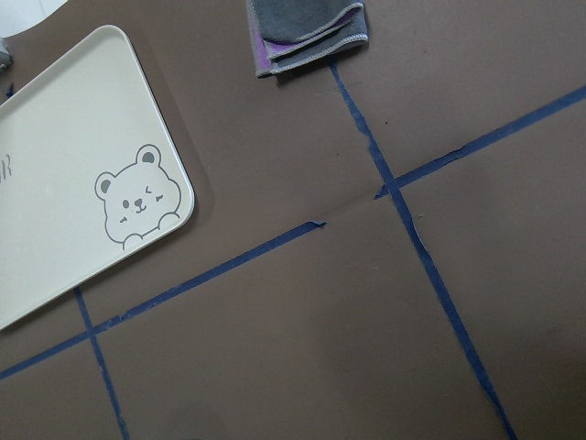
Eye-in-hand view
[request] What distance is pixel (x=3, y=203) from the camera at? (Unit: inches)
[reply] Depth: 22in.
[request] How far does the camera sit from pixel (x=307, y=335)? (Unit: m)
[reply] It's about 0.42m away.
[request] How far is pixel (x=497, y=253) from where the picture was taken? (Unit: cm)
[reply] I'd estimate 37cm.
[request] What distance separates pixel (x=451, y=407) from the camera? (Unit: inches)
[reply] Maybe 15in.
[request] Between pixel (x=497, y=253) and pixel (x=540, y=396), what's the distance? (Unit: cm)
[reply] Straight line: 12cm.
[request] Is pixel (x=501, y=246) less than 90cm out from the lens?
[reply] Yes
